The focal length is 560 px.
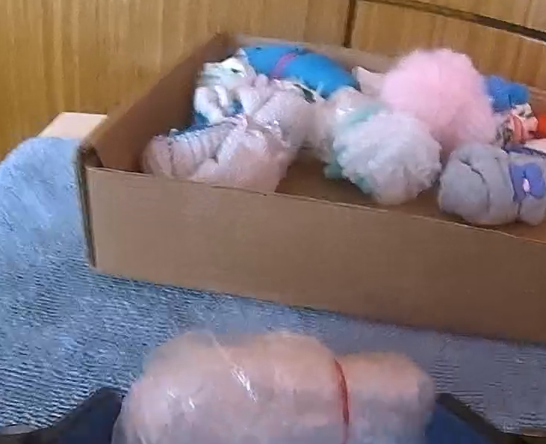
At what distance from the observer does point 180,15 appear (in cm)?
37.2

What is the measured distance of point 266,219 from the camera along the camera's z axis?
0.591 feet

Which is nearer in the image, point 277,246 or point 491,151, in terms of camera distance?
point 277,246

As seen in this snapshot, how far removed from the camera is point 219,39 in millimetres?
361

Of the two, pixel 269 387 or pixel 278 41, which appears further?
pixel 278 41

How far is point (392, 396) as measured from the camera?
127 mm

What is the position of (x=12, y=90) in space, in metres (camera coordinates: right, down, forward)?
(-0.215, -0.113, 0.420)

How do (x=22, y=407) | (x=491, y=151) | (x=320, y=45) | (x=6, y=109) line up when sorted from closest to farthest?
1. (x=22, y=407)
2. (x=491, y=151)
3. (x=320, y=45)
4. (x=6, y=109)

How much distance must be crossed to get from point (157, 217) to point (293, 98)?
0.10m

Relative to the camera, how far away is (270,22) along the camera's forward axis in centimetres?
36.7

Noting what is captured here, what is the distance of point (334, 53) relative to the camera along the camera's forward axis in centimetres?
36.3

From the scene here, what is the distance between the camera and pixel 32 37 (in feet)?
1.29

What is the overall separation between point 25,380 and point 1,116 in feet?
1.11

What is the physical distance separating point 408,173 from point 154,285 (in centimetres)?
11.8

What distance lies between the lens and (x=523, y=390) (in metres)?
0.18

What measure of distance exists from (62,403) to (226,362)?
73 millimetres

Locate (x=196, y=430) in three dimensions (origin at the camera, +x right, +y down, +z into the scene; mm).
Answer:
(-17, 45, 115)

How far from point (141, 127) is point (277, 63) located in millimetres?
133

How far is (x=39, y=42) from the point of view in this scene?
39.3 centimetres

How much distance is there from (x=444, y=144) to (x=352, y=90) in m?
0.06

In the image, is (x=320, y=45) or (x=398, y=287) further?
(x=320, y=45)

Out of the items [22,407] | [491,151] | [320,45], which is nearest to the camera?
[22,407]

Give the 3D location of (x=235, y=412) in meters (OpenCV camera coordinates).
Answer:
(-0.008, 0.041, 0.117)
